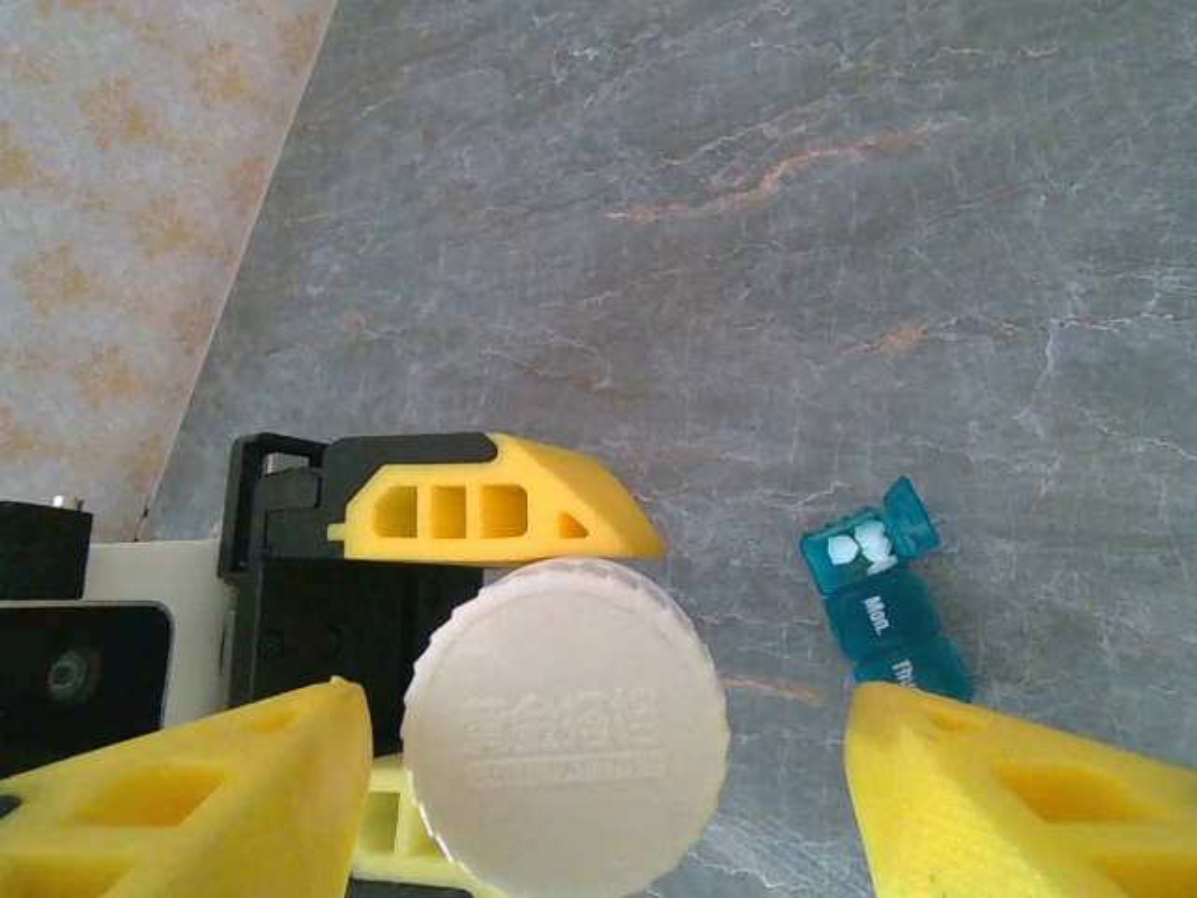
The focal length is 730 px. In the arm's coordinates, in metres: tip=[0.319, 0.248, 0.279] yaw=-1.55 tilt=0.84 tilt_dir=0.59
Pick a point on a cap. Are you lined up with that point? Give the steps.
Cap: pixel (567, 715)
Where the gripper would land if lowered vertically: (608, 717)
Error right in the image ≈ -0.003 m
Error up in the image ≈ 0.001 m
Image right, in the arm's axes = (cos(yaw), sin(yaw)) = (cos(-1.55), sin(-1.55)) = (0.021, -1.000)
Image up, in the arm's axes = (-sin(yaw), cos(yaw)) = (1.000, 0.021)
Move = error right × image right + error up × image up = -0.003 × (0.021, -1.000) + 0.001 × (1.000, 0.021) = (0.001, 0.003) m
Goal = tip + move = (0.319, 0.248) + (0.001, 0.003) = (0.320, 0.251) m
Length of the move = √(0.001² + 0.003²) = 0.003 m
Lined up (within 0.02 m)? 0.003 < 0.02, so yes
